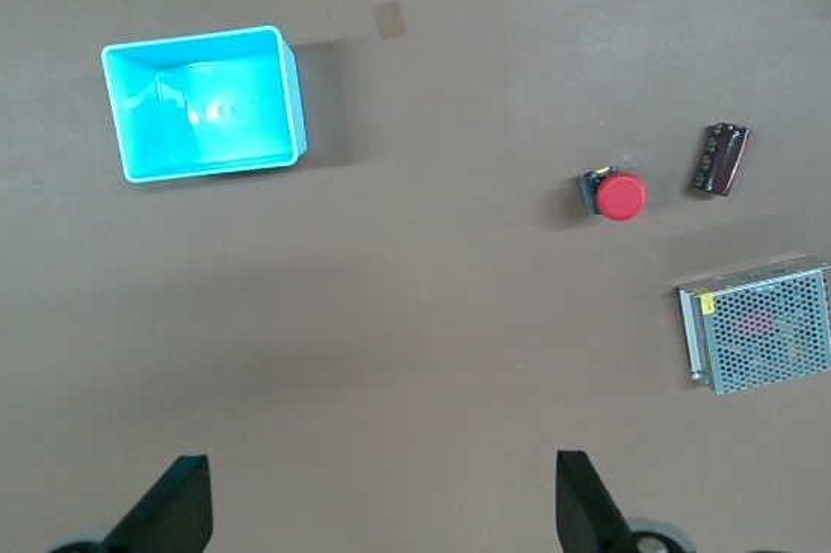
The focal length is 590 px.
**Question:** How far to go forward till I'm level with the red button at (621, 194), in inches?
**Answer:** 12.3

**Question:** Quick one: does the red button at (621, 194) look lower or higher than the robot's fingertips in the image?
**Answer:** higher

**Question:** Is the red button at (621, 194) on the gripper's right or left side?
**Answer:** right

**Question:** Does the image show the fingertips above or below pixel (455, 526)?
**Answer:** above

